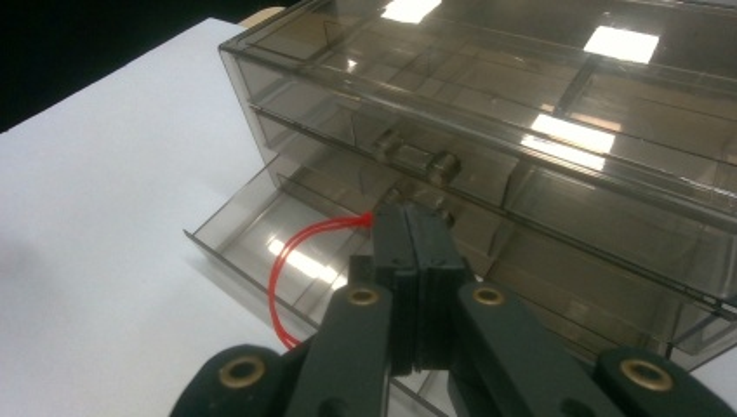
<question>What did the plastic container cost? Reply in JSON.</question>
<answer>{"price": null, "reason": "The price can't be told from the photo."}</answer>
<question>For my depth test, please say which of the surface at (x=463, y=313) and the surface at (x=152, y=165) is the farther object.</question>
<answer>The surface at (x=152, y=165) sits farther back.</answer>
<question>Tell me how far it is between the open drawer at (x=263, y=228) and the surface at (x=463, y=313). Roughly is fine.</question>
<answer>That's roughly 192 millimeters.</answer>
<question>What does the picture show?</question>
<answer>A dark robotic gripper holds a thin red loop in front of a clear, smoky plastic drawer unit with an open lower drawer, on a white surface.</answer>
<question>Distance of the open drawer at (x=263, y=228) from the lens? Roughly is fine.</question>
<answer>Close to 241 millimeters.</answer>
